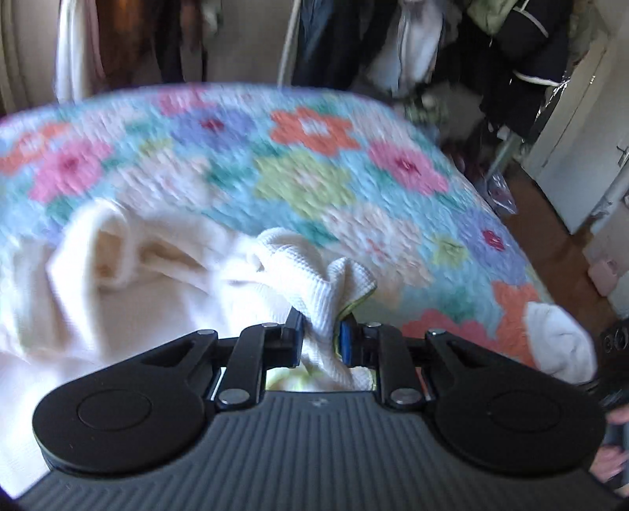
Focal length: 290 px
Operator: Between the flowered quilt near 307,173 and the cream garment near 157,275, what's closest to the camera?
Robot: cream garment
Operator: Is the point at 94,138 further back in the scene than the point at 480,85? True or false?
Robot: False
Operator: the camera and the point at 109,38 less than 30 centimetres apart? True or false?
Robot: False
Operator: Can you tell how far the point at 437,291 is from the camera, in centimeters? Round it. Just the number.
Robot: 33
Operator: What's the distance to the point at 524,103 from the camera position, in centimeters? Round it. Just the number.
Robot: 102
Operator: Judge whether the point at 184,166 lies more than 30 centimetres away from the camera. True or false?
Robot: True
